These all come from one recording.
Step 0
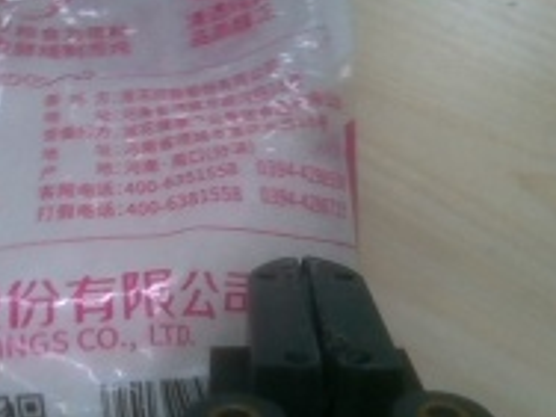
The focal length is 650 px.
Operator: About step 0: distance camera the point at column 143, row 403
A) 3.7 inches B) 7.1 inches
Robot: A)
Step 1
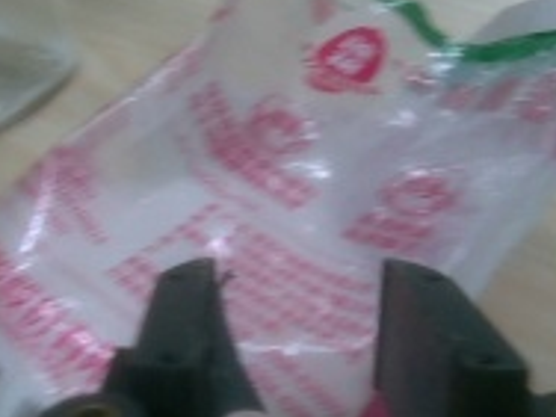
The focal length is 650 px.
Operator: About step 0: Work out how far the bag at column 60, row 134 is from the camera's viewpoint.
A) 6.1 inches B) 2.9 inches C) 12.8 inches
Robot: A)
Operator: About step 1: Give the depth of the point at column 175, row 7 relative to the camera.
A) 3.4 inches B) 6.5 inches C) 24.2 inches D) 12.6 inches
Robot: D)
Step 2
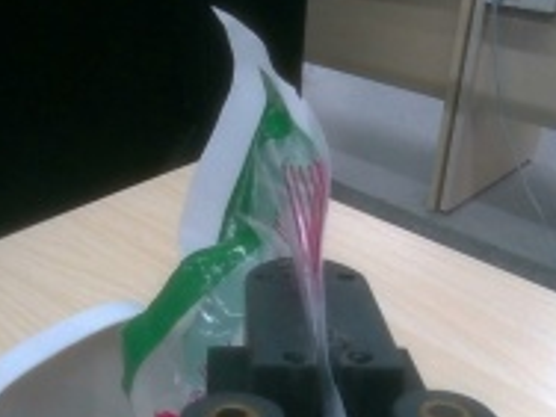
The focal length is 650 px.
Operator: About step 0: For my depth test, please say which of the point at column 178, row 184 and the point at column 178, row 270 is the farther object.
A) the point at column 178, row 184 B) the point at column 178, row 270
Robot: A)
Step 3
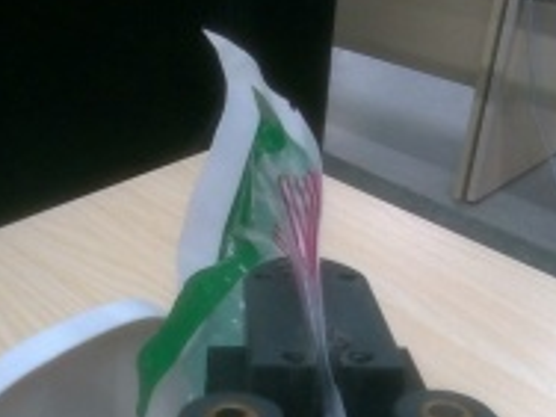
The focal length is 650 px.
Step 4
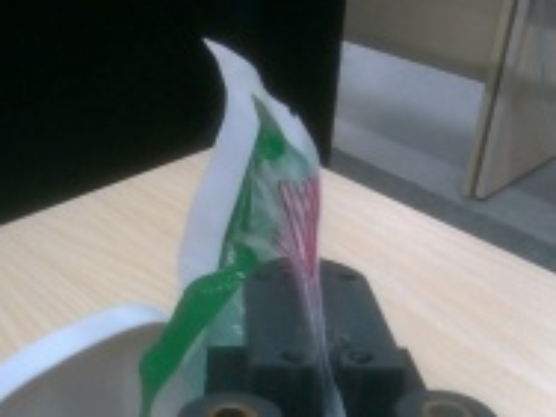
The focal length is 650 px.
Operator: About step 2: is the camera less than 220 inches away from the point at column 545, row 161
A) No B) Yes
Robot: B)
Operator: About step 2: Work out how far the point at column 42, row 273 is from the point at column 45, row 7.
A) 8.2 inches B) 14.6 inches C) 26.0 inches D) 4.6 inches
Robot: C)
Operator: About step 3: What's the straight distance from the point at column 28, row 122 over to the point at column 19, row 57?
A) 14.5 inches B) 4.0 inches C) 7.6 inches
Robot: B)
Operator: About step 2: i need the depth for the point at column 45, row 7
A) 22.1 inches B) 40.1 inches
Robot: B)
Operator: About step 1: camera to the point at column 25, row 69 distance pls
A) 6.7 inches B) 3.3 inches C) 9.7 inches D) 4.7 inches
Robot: C)
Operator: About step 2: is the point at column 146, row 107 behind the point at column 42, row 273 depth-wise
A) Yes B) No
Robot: A)
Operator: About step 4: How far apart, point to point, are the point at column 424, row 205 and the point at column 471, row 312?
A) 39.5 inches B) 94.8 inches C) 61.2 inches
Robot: C)
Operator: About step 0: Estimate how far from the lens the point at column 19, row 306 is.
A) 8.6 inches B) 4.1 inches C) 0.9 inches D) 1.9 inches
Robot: B)
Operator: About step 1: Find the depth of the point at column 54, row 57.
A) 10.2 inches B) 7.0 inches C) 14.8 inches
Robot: A)
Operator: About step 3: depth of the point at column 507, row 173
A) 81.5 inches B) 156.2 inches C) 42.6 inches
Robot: A)
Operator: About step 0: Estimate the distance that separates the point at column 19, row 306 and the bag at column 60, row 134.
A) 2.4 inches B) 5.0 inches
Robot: A)
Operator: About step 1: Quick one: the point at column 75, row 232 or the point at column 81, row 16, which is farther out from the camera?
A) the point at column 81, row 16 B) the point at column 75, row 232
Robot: A)
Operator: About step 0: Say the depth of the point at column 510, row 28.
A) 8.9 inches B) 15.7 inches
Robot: A)
